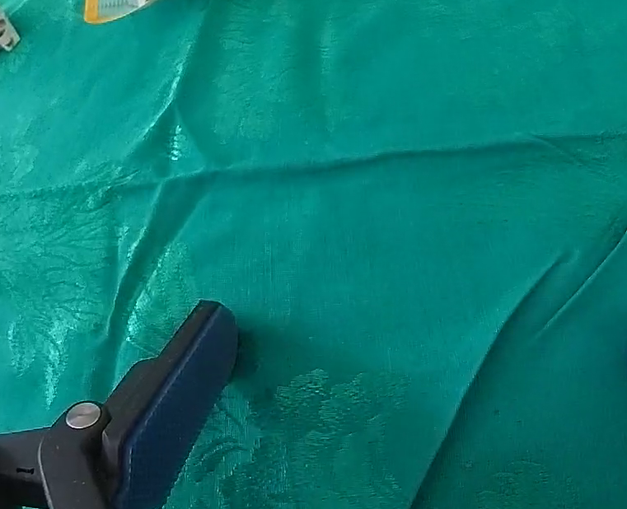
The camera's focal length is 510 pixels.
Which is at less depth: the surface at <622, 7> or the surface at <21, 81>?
The surface at <622, 7>.
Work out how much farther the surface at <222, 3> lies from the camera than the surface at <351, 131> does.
~1.8 inches.
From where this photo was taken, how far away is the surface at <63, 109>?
~7.2 inches.
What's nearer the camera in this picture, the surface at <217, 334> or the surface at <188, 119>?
The surface at <217, 334>.
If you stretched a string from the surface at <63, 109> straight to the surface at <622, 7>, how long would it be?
~8.9 inches.
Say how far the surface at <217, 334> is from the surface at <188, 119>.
~3.3 inches.
